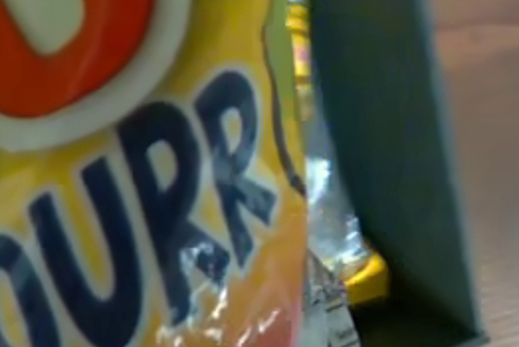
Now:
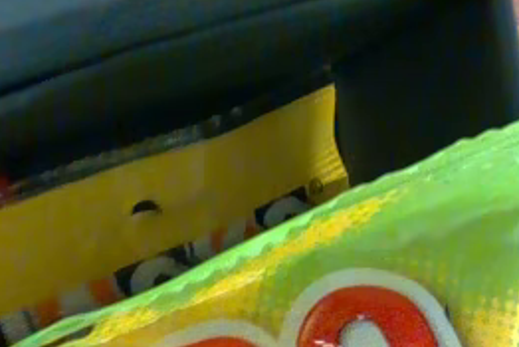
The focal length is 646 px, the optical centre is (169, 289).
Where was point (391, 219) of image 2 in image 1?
out of view
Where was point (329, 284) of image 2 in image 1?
out of view
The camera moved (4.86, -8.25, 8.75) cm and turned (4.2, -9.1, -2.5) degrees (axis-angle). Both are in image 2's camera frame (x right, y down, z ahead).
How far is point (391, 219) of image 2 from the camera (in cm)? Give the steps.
Match in image 1: out of view, so can't triangulate
Estimated depth ≈ 8.0 cm
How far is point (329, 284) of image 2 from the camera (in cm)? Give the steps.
Match in image 1: out of view, so can't triangulate
Estimated depth ≈ 8.1 cm
